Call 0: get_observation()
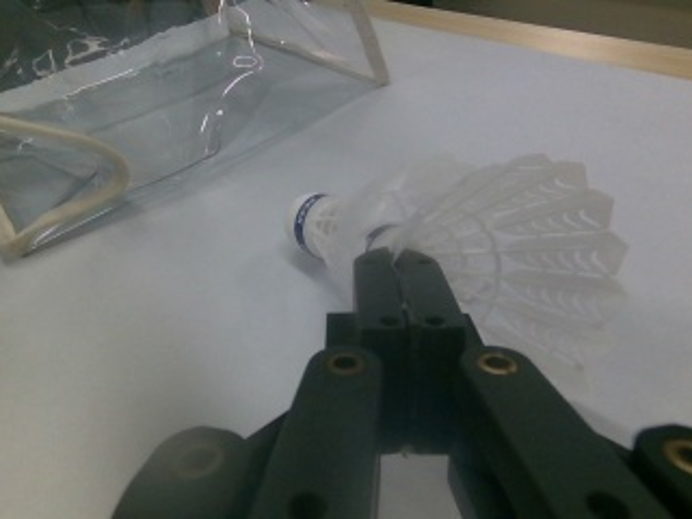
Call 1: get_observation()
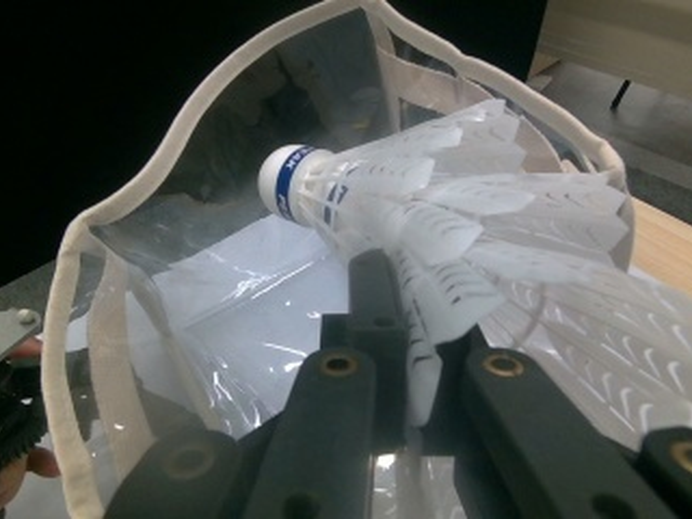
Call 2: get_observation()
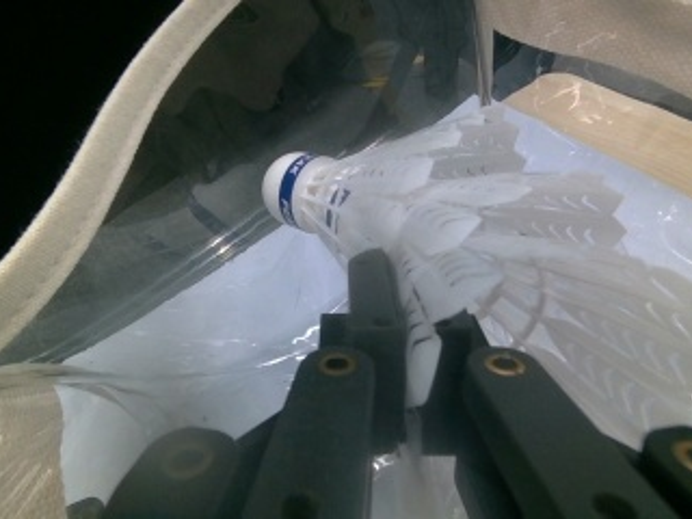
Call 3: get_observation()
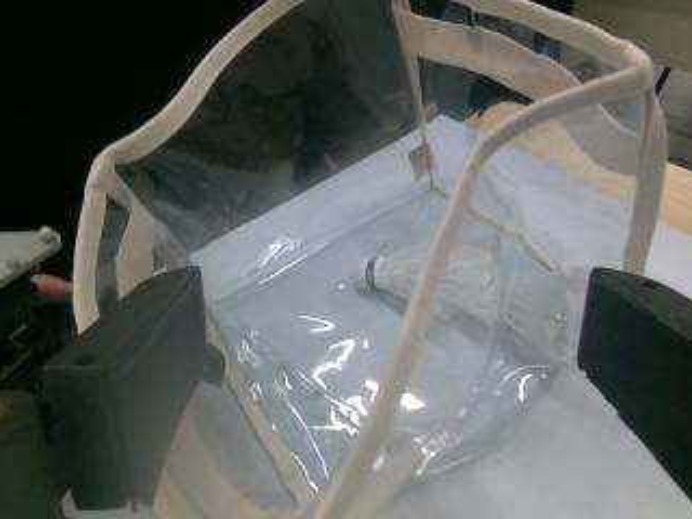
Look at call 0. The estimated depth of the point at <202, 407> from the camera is 154 mm.
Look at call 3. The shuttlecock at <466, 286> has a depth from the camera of 346 mm.
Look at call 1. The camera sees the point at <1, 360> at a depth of 177 mm.
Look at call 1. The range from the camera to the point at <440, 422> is 79 mm.
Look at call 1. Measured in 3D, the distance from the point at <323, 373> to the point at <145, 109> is 1047 mm.
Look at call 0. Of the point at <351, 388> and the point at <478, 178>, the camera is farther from the point at <478, 178>.
